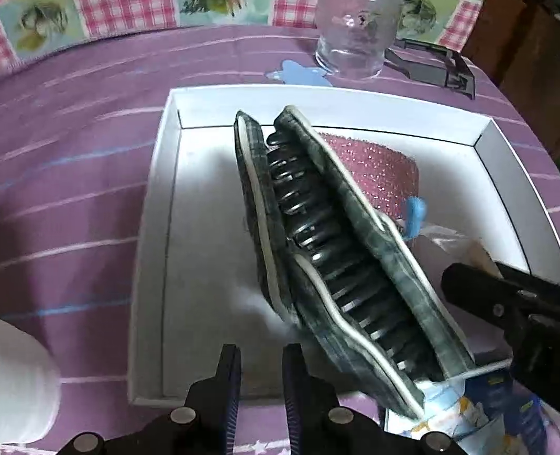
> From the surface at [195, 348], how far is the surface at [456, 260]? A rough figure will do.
approx 5 inches
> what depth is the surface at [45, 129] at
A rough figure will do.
10 inches from the camera.
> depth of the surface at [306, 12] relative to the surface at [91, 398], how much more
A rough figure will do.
It's 9 inches deeper.
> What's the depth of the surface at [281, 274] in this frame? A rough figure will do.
4 inches or so.
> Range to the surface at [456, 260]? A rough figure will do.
Looks like 6 inches.
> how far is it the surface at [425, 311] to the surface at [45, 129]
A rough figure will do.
approx 13 inches
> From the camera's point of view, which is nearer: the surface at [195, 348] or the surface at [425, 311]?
The surface at [425, 311], it seems.
